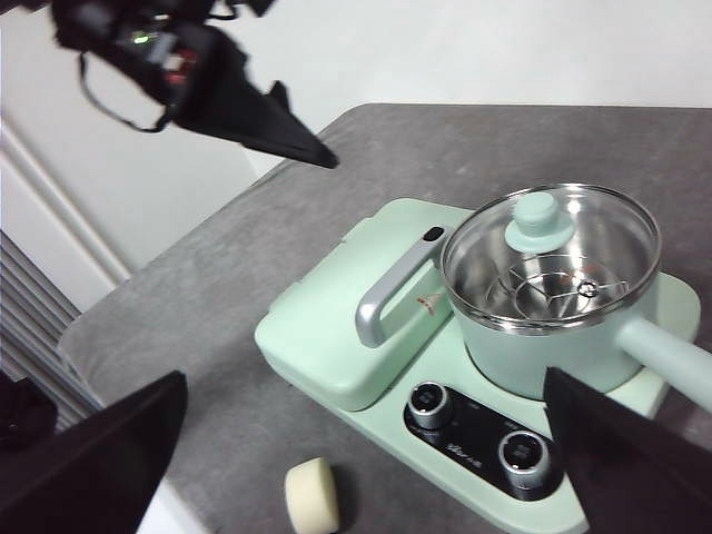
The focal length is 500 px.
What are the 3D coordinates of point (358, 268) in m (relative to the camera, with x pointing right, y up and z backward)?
(-0.007, -0.003, -0.536)

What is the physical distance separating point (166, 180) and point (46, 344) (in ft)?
1.927

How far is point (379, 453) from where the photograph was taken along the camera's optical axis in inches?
18.36

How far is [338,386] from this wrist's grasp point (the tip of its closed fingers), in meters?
0.319

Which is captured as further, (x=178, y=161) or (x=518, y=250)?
(x=178, y=161)

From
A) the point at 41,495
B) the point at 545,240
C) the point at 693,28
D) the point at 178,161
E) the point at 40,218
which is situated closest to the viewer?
the point at 41,495

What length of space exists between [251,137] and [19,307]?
1387 millimetres

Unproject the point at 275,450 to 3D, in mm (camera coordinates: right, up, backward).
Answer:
(-91, -188, -511)

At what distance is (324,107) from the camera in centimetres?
125.7

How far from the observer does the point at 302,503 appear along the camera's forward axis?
419mm

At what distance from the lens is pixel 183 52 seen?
320mm

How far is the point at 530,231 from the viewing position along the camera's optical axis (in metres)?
0.362

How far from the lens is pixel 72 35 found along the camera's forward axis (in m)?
0.323

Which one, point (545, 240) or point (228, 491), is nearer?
point (545, 240)

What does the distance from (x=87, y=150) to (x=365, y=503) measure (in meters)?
1.324

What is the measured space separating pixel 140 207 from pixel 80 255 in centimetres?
21.5

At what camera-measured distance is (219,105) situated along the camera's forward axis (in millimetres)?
332

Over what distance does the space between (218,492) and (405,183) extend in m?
0.522

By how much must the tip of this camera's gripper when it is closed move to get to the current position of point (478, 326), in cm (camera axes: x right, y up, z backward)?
(8.3, -1.5, -24.7)

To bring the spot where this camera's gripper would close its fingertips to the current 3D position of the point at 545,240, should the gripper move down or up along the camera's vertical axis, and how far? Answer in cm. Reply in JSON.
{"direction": "up", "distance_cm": 4.7}

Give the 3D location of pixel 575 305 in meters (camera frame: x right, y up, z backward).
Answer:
(0.152, -0.029, -0.363)

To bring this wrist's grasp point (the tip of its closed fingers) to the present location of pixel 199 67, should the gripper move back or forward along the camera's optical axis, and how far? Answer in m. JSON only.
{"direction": "forward", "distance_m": 0.195}

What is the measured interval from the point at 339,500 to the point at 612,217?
330mm

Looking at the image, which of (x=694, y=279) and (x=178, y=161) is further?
(x=178, y=161)

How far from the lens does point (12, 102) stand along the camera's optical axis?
4.082 ft

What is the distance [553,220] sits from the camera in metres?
0.356

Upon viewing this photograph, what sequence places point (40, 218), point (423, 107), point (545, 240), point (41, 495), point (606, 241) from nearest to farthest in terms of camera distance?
point (41, 495), point (545, 240), point (606, 241), point (423, 107), point (40, 218)
